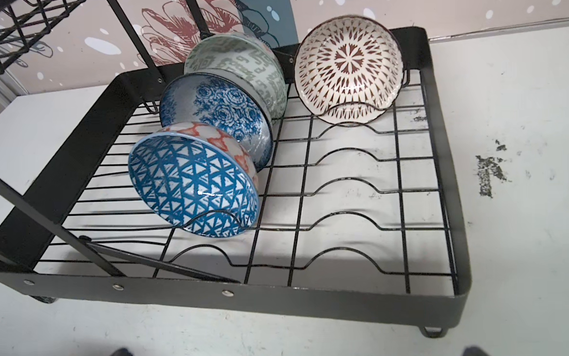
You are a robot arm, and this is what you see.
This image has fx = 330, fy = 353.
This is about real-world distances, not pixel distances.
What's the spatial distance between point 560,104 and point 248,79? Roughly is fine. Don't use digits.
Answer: three hundred twenty-one millimetres
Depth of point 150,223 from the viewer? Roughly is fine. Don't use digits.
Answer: three hundred sixty-seven millimetres
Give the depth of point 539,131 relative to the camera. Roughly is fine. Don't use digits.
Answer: three hundred ten millimetres
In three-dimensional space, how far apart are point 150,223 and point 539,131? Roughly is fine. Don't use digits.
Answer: four hundred thirteen millimetres
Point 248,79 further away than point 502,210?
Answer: yep
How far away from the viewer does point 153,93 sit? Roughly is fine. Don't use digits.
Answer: four hundred eighty-nine millimetres
